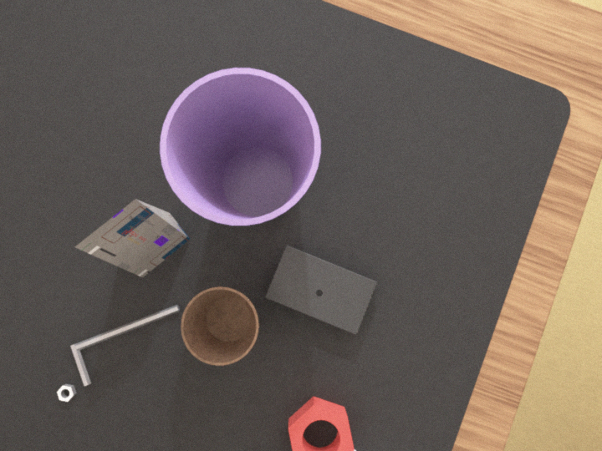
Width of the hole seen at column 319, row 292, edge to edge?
0.2 in.
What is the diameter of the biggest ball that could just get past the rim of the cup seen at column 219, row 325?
1.7 in.
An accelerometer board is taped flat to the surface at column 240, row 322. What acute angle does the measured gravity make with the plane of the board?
90 deg.
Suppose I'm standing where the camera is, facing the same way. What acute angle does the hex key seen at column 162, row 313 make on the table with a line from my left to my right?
21 deg.
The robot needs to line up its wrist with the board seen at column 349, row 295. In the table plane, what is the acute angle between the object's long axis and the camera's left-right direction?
22 deg.
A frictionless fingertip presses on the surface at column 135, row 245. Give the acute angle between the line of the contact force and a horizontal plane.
18 deg.
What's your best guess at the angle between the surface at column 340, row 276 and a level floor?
0 deg.
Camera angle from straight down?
5 deg.
